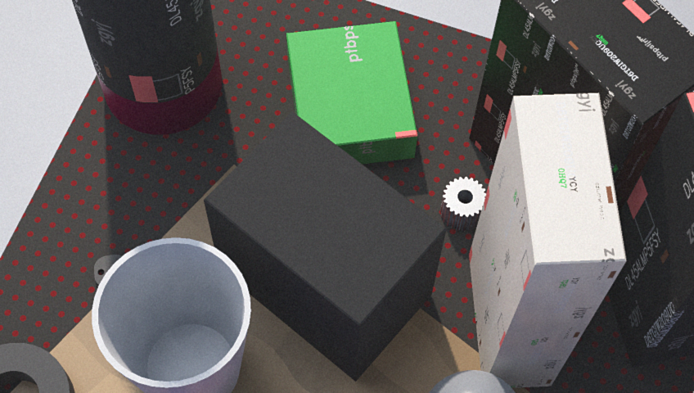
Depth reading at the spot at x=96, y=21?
About 0.641 m from the camera.
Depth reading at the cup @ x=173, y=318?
About 0.678 m from the camera.
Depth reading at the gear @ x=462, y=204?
About 0.704 m from the camera.
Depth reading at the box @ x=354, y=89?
About 0.727 m from the camera.
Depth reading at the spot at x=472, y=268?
About 0.700 m from the camera.
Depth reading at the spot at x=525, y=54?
About 0.624 m from the camera.
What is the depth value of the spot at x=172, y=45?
Around 0.663 m.
